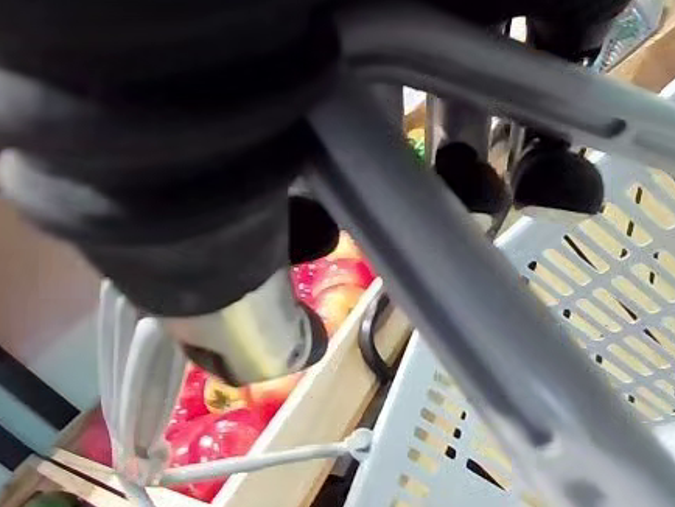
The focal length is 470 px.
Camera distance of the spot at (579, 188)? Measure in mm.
109mm
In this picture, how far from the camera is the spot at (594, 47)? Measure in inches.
3.4in
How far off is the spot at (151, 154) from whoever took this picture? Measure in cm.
5.2cm
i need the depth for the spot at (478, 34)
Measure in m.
0.066m
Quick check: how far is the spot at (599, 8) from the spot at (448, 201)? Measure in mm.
46mm
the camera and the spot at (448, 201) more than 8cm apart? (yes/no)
no
